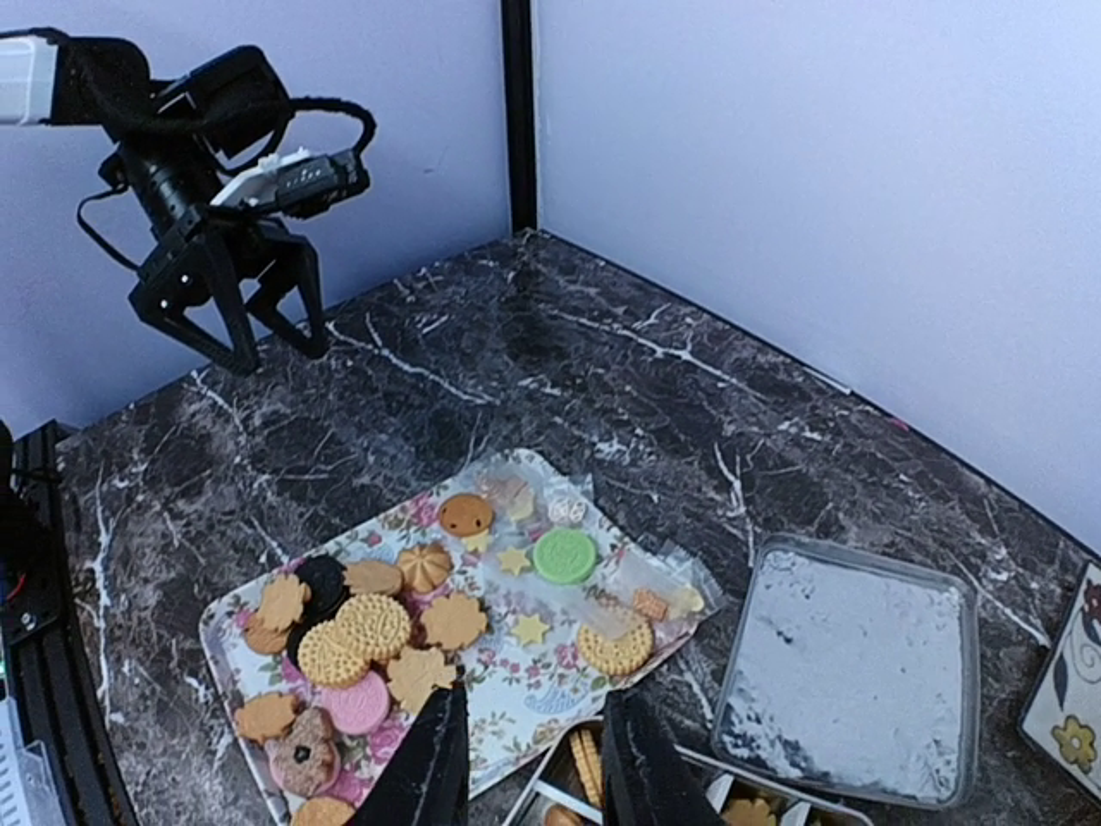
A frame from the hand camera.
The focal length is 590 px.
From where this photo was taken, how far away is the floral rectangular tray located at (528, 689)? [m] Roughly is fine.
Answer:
0.34 metres.
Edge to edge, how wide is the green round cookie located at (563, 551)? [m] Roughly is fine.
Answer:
0.04 metres.
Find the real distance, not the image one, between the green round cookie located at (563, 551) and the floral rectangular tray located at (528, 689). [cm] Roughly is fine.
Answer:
10 centimetres.
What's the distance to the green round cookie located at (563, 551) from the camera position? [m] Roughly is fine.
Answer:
0.41 metres.
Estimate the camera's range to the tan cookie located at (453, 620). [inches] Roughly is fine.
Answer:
14 inches.
